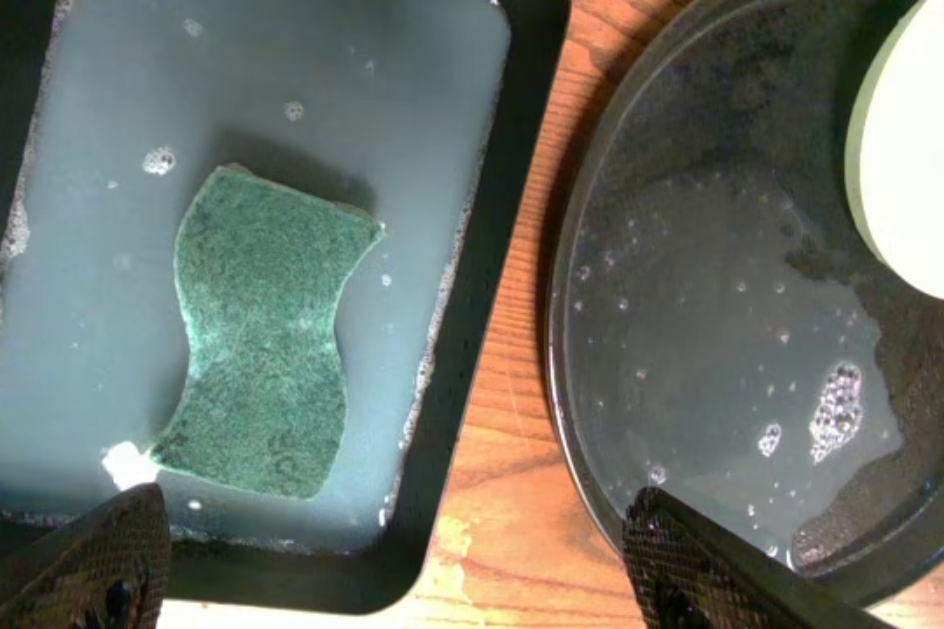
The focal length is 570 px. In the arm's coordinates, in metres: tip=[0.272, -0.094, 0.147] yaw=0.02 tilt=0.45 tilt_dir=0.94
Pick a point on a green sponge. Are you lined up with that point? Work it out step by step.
Green sponge: at (263, 332)
Going straight down, the gripper lands at: (301, 369)
Error right in the picture ≈ -0.014 m
Error up in the picture ≈ 0.015 m
Picture right, in the arm's axes = (cos(yaw), sin(yaw)) = (cos(0.02), sin(0.02)) = (1.000, 0.020)
Picture up, in the arm's axes = (-sin(yaw), cos(yaw)) = (-0.020, 1.000)
Move = error right × picture right + error up × picture up = -0.014 × (1.000, 0.020) + 0.015 × (-0.020, 1.000) = (-0.014, 0.015) m
New position = tip + move = (0.272, -0.094) + (-0.014, 0.015) = (0.258, -0.079) m
Distance to move = √((-0.014)² + 0.015²) = 0.021 m
Lined up (within 0.02 m)? 0.021 ≥ 0.02, so no
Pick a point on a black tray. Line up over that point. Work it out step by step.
Black tray: at (710, 350)
Going straight down, the gripper lands at: (301, 369)
Error right in the picture ≈ 0.212 m
Error up in the picture ≈ -0.002 m
Picture right, in the arm's axes = (cos(yaw), sin(yaw)) = (cos(0.02), sin(0.02)) = (1.000, 0.020)
Picture up, in the arm's axes = (-sin(yaw), cos(yaw)) = (-0.020, 1.000)
Move = error right × picture right + error up × picture up = 0.212 × (1.000, 0.020) + (-0.002) × (-0.020, 1.000) = (0.212, 0.002) m
New position = tip + move = (0.272, -0.094) + (0.212, 0.002) = (0.484, -0.092) m
Distance to move = √(0.212² + 0.002²) = 0.212 m
Lined up already (within 0.02 m)? 0.212 ≥ 0.02, so no
